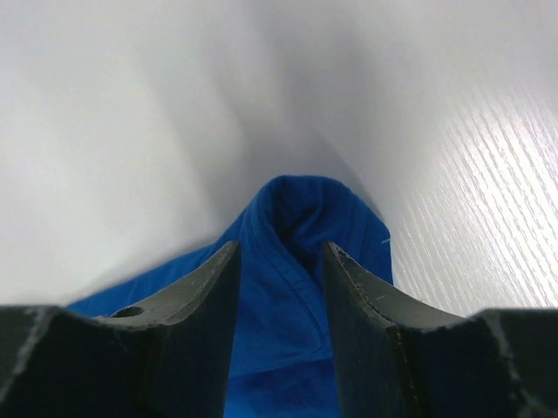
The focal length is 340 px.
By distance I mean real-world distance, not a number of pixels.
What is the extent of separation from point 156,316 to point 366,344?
4.5cm

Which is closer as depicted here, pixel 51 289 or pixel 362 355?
pixel 362 355

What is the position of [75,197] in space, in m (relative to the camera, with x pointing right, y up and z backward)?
(-0.173, 0.007, -0.283)

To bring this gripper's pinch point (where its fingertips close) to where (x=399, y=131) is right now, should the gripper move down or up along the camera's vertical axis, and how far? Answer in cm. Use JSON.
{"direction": "up", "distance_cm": 5.5}

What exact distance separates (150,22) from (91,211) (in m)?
0.15

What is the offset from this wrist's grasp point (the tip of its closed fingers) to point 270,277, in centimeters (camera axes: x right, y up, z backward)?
(-0.4, -1.7, -1.1)

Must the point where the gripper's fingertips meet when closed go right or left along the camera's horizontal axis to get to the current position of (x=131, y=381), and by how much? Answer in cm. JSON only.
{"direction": "left", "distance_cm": 2.2}

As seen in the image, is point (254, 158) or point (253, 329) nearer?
point (253, 329)

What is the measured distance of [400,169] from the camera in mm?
180

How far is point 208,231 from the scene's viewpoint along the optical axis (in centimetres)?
23.8

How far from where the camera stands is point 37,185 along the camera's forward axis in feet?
0.98

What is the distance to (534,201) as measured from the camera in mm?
160

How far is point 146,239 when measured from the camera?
0.861ft

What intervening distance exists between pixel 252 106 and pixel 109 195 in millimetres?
143

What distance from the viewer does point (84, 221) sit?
0.29 m

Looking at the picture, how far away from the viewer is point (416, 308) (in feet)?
0.25

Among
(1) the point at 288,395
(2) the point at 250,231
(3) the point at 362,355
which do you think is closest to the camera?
(3) the point at 362,355

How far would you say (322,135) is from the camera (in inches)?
7.61

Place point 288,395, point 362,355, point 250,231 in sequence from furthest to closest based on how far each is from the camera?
point 288,395, point 250,231, point 362,355

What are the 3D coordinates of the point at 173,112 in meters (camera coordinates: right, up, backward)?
(-0.073, 0.063, -0.231)

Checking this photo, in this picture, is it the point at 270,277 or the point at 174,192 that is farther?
the point at 174,192

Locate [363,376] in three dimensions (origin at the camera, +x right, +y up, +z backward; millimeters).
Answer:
(18, -38, -75)

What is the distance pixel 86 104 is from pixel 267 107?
0.15 metres

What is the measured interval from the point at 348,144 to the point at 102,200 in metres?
0.20

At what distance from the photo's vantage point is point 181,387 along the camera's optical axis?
0.217 ft

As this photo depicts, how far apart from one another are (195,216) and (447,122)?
16.8 centimetres

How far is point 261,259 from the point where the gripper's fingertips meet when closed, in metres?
0.01
